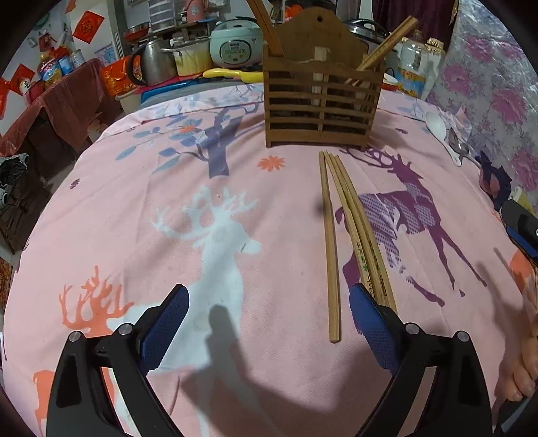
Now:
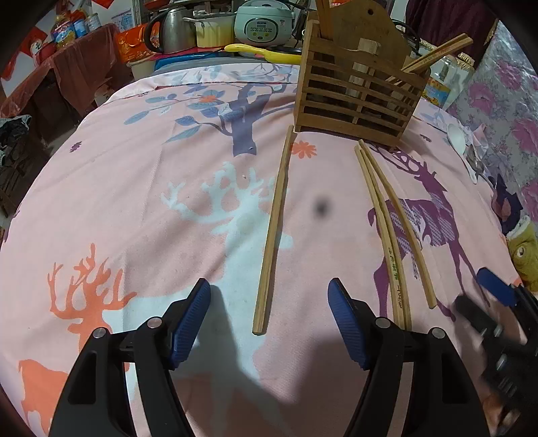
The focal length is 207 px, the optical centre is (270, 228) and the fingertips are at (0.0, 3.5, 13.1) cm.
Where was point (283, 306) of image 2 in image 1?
[254, 303]
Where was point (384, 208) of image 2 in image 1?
[351, 205]
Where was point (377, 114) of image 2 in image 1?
[345, 117]
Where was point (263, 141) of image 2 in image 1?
[235, 161]
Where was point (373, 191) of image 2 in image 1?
[341, 191]
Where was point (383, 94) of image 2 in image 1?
[343, 97]
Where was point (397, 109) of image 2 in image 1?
[362, 108]
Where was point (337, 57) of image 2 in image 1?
[292, 72]
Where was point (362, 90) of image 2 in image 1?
[321, 97]
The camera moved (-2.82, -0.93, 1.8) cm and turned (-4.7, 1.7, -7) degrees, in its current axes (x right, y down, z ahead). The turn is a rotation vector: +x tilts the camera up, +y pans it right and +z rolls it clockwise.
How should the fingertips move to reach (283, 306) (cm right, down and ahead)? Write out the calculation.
Same point in image 1: (254, 303)
Lens distortion: small
With the camera's turn undone = (254, 303) rotated by (4.7, -1.7, 7) degrees = (240, 282)
Parallax in x = 240 - 283 = -43 px
Pixels from centre = 240 - 270 = -30 px
Depth = (focal length × move right - pixels from centre × move ahead) / parallax = (207 × (-2.82) - (-30) × 1.8) / (-43) = (-583.74 - (-54)) / (-43) = -529.74 / (-43) = 12.3 cm
Right of the camera ≈ 0.8 cm
Down from the camera ≈ 4.8 cm
From the fingertips = (right, down, depth) - fingertips = (0.8, 4.8, 12.3) - (0.0, 3.5, 13.1) = (0.8, 1.3, -0.8) cm
Between the fingers? maybe
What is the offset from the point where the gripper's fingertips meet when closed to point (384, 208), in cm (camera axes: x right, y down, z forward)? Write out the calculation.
Same point in image 1: (351, 205)
Lens distortion: too large to triangulate
Depth ≈ 16.8 cm
Right of the camera ≈ 10.4 cm
Down from the camera ≈ -1.9 cm
From the fingertips = (right, down, depth) - fingertips = (10.4, -1.9, 16.8) - (0.0, 3.5, 13.1) = (10.4, -5.4, 3.7) cm
Between the fingers? no
